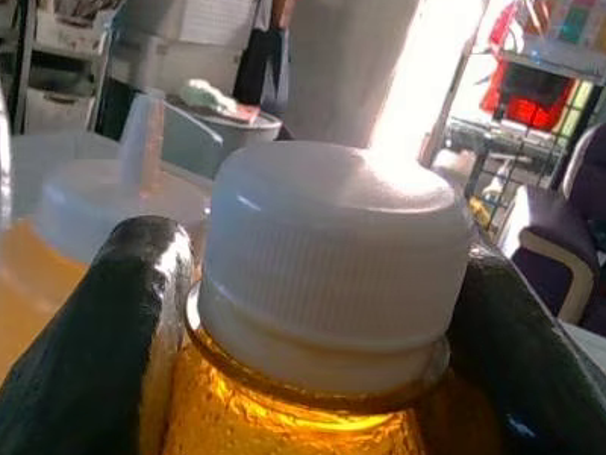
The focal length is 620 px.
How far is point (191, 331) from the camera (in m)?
0.07
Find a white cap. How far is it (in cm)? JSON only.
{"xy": [338, 254], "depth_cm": 5.9}
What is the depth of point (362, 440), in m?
0.07
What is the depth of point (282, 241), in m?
0.06
